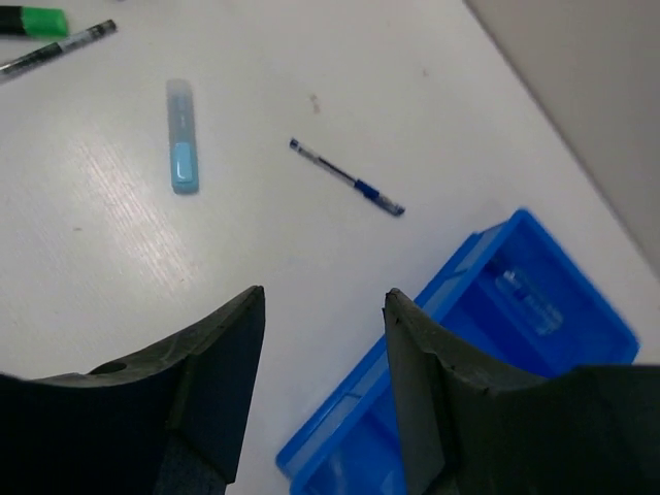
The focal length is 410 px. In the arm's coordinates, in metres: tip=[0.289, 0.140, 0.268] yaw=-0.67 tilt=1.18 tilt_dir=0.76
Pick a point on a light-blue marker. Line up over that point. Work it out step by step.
Light-blue marker: at (179, 92)
Going straight down, the gripper lands at: (244, 337)
Offset right in the image ~ -0.084 m
Offset up in the image ~ 0.240 m
Image right, in the arm's axes = (cos(yaw), sin(yaw)) = (cos(-0.67), sin(-0.67)) = (0.784, -0.621)
Image up, in the arm's axes = (-sin(yaw), cos(yaw)) = (0.621, 0.784)
Move = offset right * image right + offset up * image up = -0.084 * (0.784, -0.621) + 0.240 * (0.621, 0.784) = (0.083, 0.240) m
Goal = tip + move = (0.289, 0.140) + (0.083, 0.240) = (0.372, 0.380) m
Length of the move = sqrt(0.083**2 + 0.240**2) = 0.254 m
Already lined up (within 0.02 m)? 0.254 >= 0.02, so no
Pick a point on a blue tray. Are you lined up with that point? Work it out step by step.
Blue tray: at (358, 413)
Going straight down, the gripper lands at: (244, 337)
Offset right in the image ~ 0.082 m
Offset up in the image ~ -0.060 m
Image right, in the arm's axes = (cos(yaw), sin(yaw)) = (cos(-0.67), sin(-0.67)) = (0.784, -0.621)
Image up, in the arm's axes = (-sin(yaw), cos(yaw)) = (0.621, 0.784)
Move = offset right * image right + offset up * image up = 0.082 * (0.784, -0.621) + (-0.060) * (0.621, 0.784) = (0.027, -0.098) m
Goal = tip + move = (0.289, 0.140) + (0.027, -0.098) = (0.316, 0.042) m
Length of the move = sqrt(0.027**2 + (-0.098)**2) = 0.102 m
Lined up (within 0.02 m)? 0.102 >= 0.02, so no
